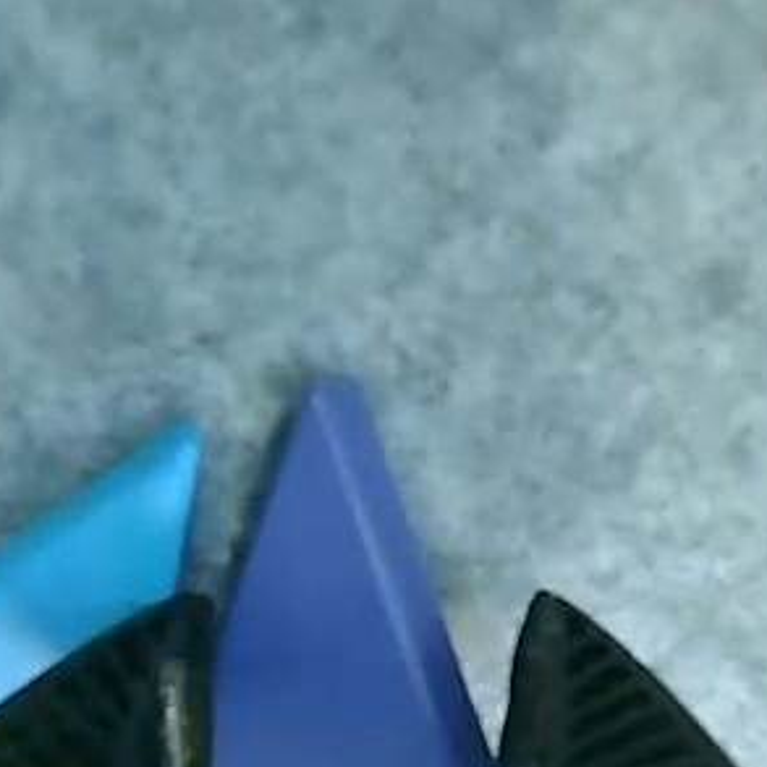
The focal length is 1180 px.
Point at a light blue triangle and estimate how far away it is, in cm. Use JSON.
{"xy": [45, 592], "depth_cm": 11.5}
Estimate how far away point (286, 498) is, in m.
0.116
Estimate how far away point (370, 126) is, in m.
0.110
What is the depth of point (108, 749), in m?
0.099
